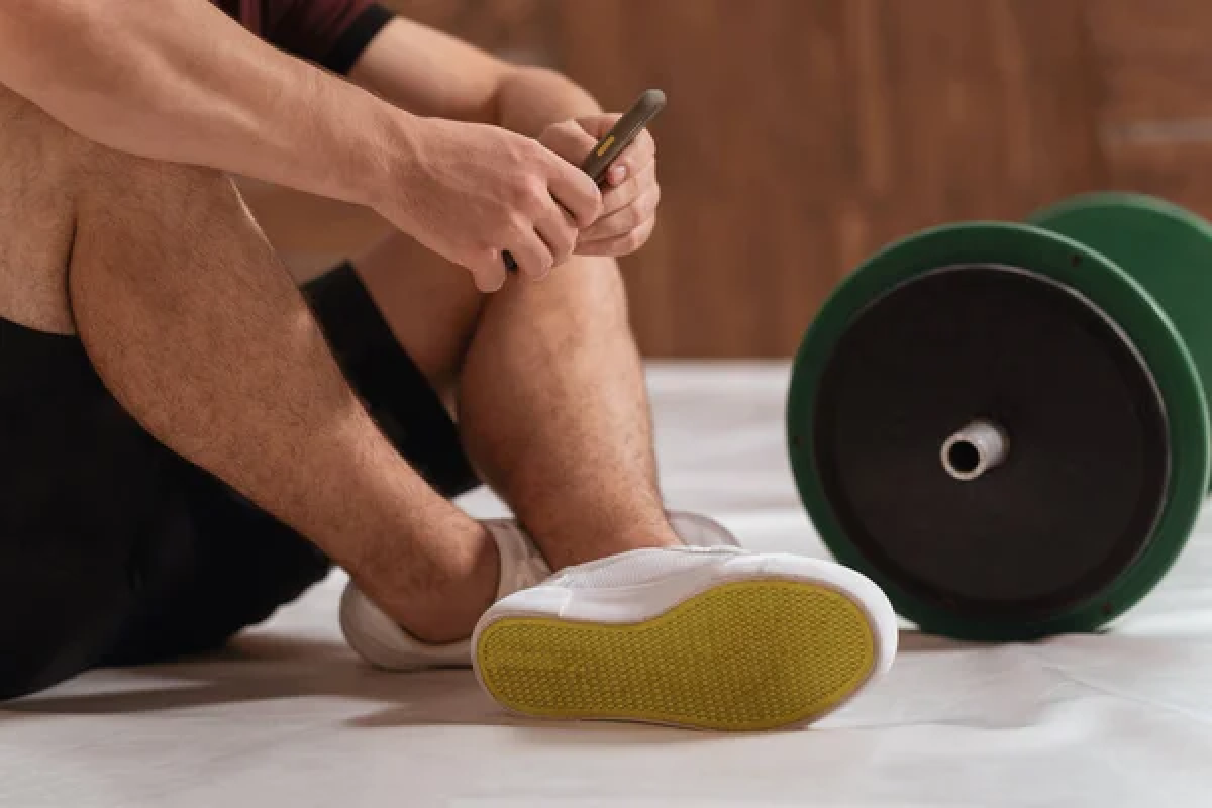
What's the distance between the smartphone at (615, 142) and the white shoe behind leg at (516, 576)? 0.31 m
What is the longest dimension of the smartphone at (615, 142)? 0.16 m
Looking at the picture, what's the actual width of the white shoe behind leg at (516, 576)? 0.10 m
